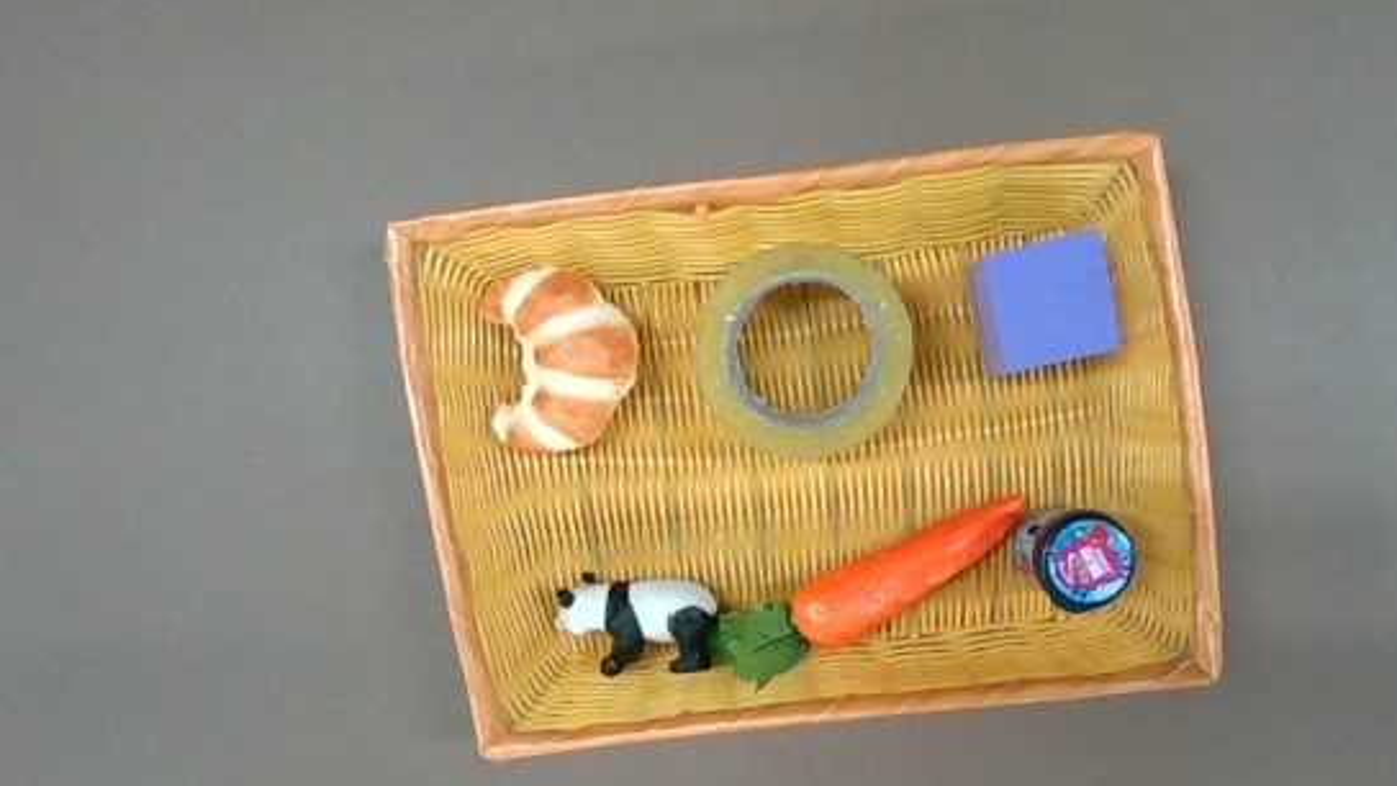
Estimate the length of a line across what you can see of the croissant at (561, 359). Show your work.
Real size ≈ 9.7 cm
Endpoints: (553, 267), (569, 447)
Apparent size = √((569 − 553)² + (447 − 267)²) = 181 px
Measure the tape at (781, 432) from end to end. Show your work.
Real size ≈ 11.3 cm
Endpoints: (697, 351), (912, 351)
Apparent size = 912 − 697 = 215 px
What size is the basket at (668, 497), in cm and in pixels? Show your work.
Real size ≈ 40.5 cm
Endpoints: (428, 495), (1200, 402)
Apparent size = √((1200 − 428)² + (495 − 402)²) = 778 px
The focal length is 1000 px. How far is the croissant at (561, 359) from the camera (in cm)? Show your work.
Distance from the camera = focal length × real size ÷ apparent size = 1000 × 9.7 ÷ 181 = 53.6 cm
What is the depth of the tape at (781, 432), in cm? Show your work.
Distance from the camera = focal length × real size ÷ apparent size = 1000 × 11.3 ÷ 215 = 52.6 cm
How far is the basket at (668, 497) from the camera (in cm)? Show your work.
Distance from the camera = focal length × real size ÷ apparent size = 1000 × 40.5 ÷ 778 = 52.1 cm
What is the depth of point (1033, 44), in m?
0.554
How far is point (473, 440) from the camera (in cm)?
55.0
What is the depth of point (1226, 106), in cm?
55.5
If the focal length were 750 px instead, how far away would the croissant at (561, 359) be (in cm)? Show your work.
Distance from the camera = focal length × real size ÷ apparent size = 750 × 9.7 ÷ 181 = 40.2 cm
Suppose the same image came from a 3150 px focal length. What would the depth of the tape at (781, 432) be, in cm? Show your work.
Distance from the camera = focal length × real size ÷ apparent size = 3150 × 11.3 ÷ 215 = 165.6 cm
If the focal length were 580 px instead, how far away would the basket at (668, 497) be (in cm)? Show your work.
Distance from the camera = focal length × real size ÷ apparent size = 580 × 40.5 ÷ 778 = 30.2 cm
